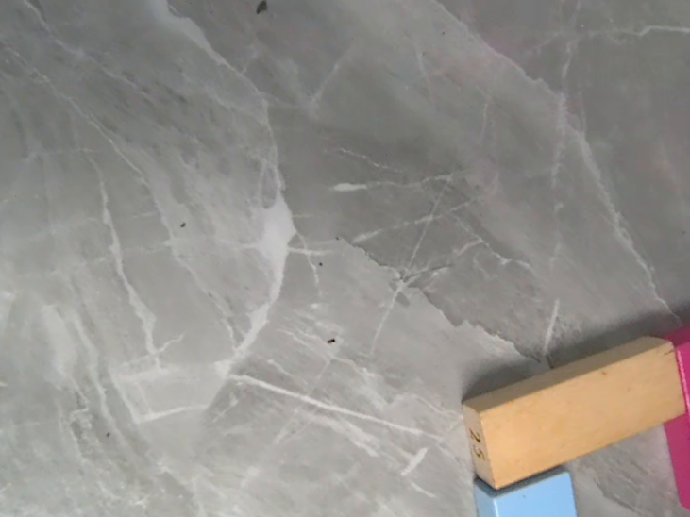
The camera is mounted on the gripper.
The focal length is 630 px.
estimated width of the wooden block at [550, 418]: 28mm
